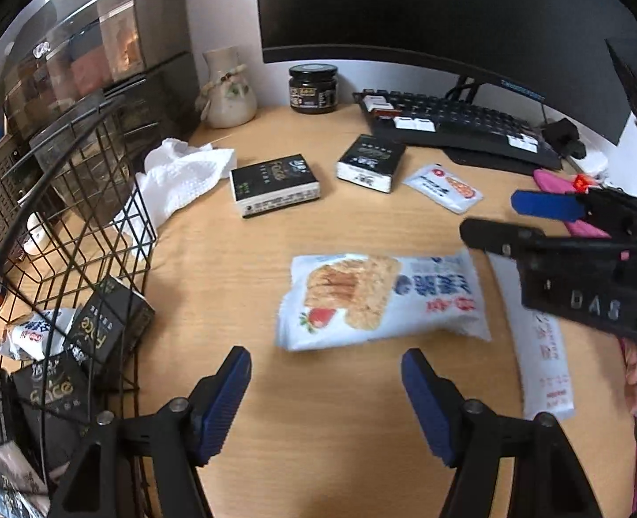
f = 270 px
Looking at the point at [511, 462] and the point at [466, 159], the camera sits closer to the point at [511, 462].
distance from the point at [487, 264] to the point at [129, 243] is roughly 28.3 cm
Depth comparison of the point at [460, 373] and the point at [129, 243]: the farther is the point at [129, 243].
